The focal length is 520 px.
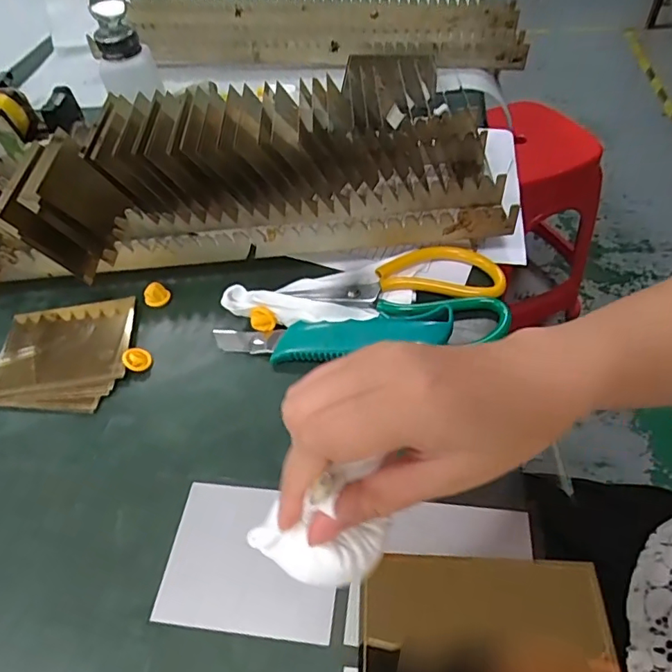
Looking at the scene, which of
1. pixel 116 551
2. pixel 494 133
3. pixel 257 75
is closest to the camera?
pixel 116 551

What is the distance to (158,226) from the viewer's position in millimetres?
446

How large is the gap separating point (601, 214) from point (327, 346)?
1.35m

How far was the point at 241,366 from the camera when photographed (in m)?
0.39

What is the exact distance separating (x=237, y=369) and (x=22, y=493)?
158 millimetres

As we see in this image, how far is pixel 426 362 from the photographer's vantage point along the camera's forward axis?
0.659 ft

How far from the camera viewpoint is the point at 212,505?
0.32 metres

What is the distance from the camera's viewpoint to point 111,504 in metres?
0.32

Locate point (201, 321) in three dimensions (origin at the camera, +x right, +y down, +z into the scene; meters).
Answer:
(-0.109, -0.012, 0.419)

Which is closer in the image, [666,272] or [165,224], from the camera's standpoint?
[165,224]

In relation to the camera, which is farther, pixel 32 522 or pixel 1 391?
pixel 1 391

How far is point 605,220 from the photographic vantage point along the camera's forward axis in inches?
56.40

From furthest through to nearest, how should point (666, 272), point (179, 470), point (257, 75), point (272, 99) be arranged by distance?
point (666, 272)
point (257, 75)
point (272, 99)
point (179, 470)

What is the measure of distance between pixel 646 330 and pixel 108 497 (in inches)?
12.92

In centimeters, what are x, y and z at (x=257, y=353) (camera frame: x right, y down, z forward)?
(-6.0, 1.3, 39.2)

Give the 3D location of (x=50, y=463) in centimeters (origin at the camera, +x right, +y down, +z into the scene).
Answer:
(-19.0, 8.5, 34.3)

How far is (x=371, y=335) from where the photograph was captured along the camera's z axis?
368 millimetres

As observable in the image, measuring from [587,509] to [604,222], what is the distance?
1.24 metres

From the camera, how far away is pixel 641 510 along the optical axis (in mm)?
420

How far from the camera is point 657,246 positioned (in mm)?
1392

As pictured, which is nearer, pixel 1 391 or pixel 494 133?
pixel 1 391

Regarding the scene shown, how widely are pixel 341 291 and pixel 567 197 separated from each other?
79.8cm

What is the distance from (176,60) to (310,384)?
0.64 m
